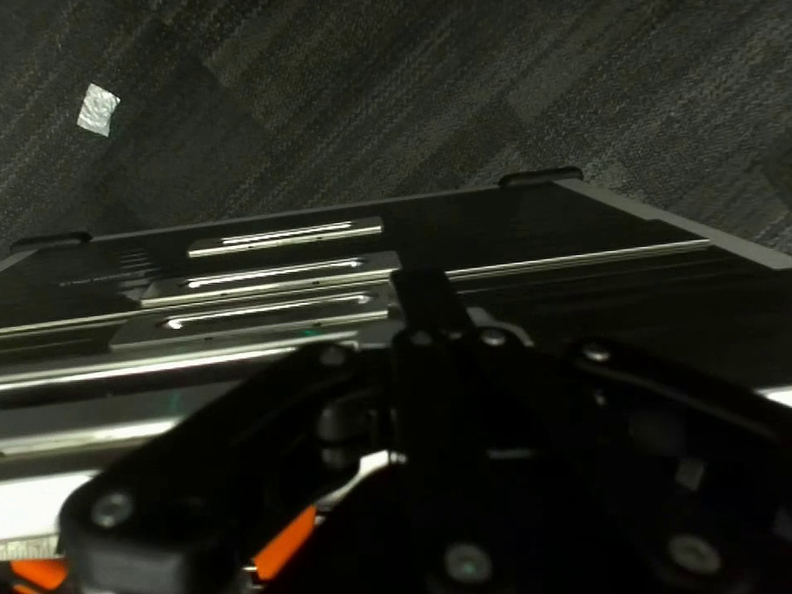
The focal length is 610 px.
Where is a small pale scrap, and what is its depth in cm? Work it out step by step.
Location: (98, 110)
Edge pixels: (91, 131), (104, 90)
Size in the image = sqrt((104 - 91)^2 + (131 - 90)^2) = 43 px
Actual size: about 6.6 cm
Depth = focal length * actual size / size in the image = 610 * 6.6 / 43 = 93.6 cm
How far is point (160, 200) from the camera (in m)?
0.98
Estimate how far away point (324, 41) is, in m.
0.88
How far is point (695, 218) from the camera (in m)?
0.95
